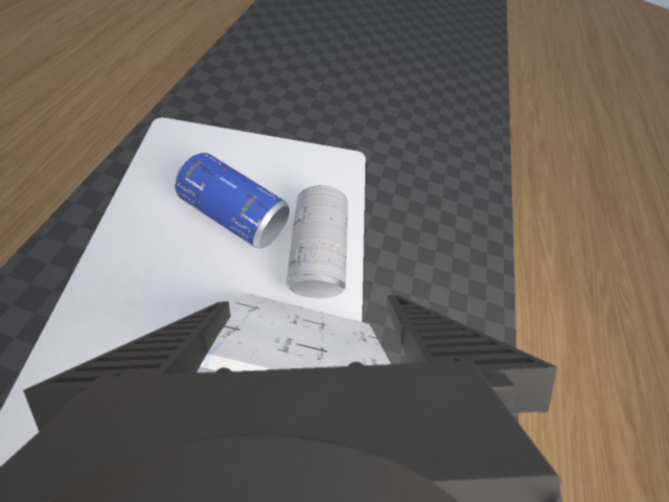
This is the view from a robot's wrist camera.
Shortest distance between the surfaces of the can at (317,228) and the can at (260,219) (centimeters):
0.7 centimetres
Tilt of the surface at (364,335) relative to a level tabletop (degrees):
60°
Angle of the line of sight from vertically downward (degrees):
29°
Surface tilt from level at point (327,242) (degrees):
11°
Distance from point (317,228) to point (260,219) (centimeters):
6.1 centimetres
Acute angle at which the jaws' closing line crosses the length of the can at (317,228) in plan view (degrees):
85°
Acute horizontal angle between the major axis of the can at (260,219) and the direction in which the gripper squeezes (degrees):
34°
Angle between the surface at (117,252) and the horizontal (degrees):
0°
